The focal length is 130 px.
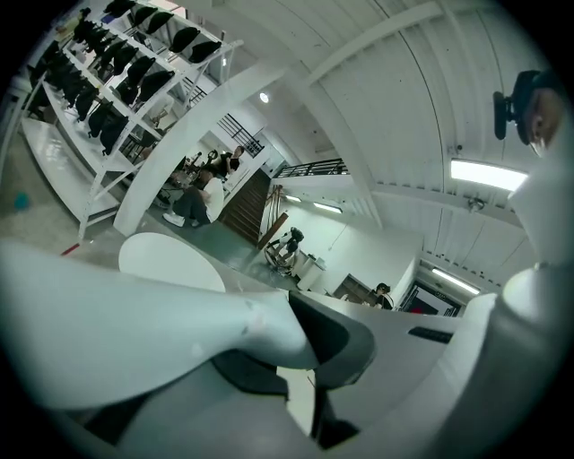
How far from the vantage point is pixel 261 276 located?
2.179 metres

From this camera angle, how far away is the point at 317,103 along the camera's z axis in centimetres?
139.0

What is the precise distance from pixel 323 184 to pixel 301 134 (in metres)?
5.043

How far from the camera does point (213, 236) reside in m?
2.102

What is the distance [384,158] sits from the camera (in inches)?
65.10

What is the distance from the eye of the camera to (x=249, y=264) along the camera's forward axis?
2.292m

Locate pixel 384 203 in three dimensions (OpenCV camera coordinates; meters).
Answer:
(2.056, -0.476, 2.465)

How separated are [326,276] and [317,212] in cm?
239.0

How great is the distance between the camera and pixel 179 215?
4.605 feet

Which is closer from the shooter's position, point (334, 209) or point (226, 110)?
point (226, 110)

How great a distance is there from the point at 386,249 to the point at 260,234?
3.169 metres

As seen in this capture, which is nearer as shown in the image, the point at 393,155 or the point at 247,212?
the point at 393,155

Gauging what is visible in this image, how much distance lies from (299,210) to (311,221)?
2.728 feet

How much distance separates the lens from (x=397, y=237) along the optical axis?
253.2cm

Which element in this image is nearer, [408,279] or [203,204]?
[203,204]

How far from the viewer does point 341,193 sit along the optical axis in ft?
10.461

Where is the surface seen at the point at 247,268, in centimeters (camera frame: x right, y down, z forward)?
(-61.4, 66.4, 205.4)

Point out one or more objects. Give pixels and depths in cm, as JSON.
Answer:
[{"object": "table", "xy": [170, 262], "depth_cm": 47.8}]
